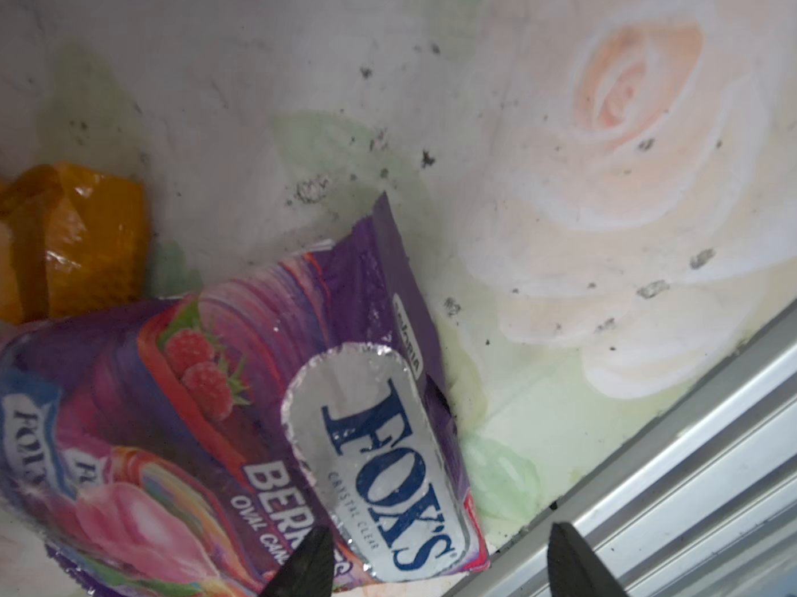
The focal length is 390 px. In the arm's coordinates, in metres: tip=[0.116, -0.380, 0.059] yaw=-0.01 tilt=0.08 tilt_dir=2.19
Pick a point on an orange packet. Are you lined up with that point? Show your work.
Orange packet: at (57, 237)
Going straight down, the gripper lands at: (443, 484)
Gap right in the image ~ -0.100 m
Gap up in the image ~ 0.065 m
Image right, in the arm's axes = (cos(yaw), sin(yaw)) = (cos(-0.01), sin(-0.01)) = (1.000, -0.010)
Image up, in the arm's axes = (-sin(yaw), cos(yaw)) = (0.010, 1.000)
Move = gap right * image right + gap up * image up = -0.100 * (1.000, -0.010) + 0.065 * (0.010, 1.000) = (-0.099, 0.066) m
Goal = tip + move = (0.116, -0.380) + (-0.099, 0.066) = (0.017, -0.314) m
Length of the move = sqrt((-0.099)**2 + 0.066**2) = 0.119 m
Lined up (within 0.02 m)? 0.119 >= 0.02, so no
